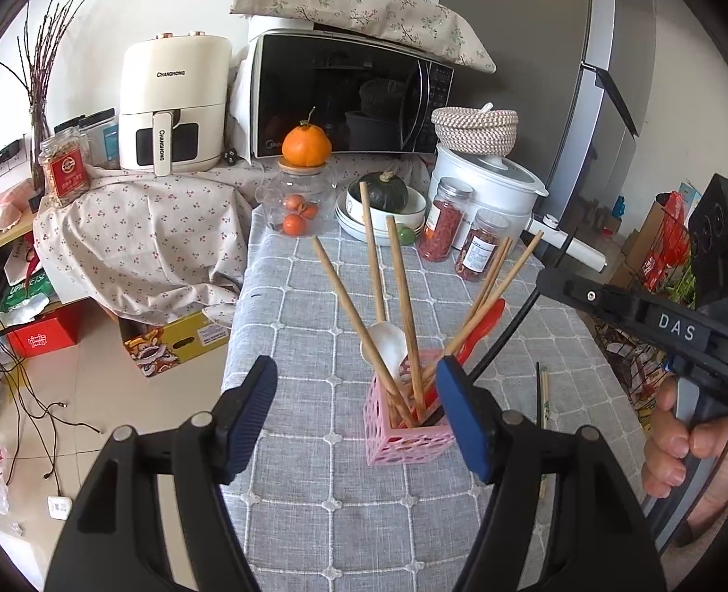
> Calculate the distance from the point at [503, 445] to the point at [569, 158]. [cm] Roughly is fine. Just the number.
72
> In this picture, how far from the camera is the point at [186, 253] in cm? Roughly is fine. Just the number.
50
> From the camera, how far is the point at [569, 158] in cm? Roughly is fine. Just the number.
50
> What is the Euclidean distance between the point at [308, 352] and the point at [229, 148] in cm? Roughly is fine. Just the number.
47
